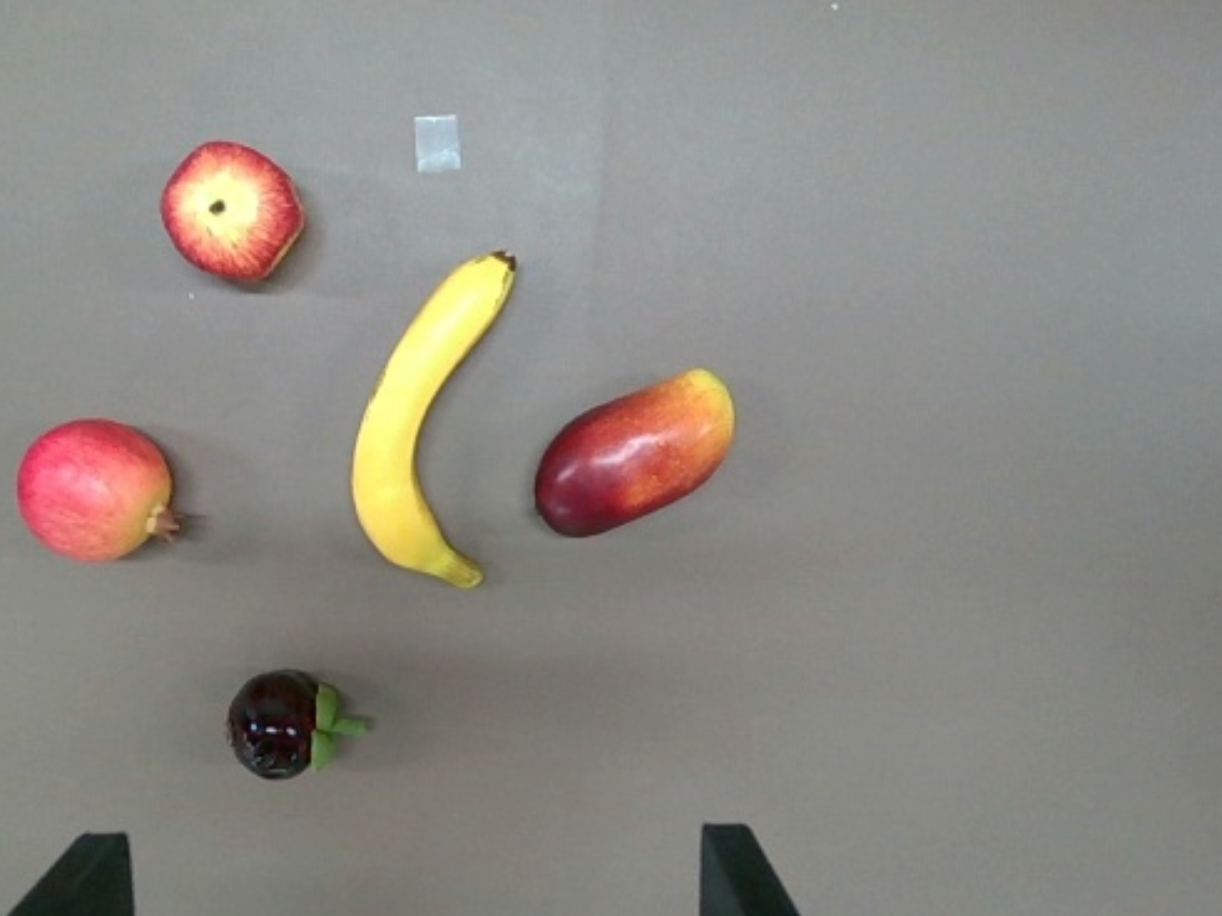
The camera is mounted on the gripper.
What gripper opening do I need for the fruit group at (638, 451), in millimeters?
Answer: 61
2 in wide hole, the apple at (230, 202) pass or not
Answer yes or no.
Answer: no
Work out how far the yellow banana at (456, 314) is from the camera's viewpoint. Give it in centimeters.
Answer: 51
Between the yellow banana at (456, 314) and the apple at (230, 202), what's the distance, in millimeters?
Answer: 127
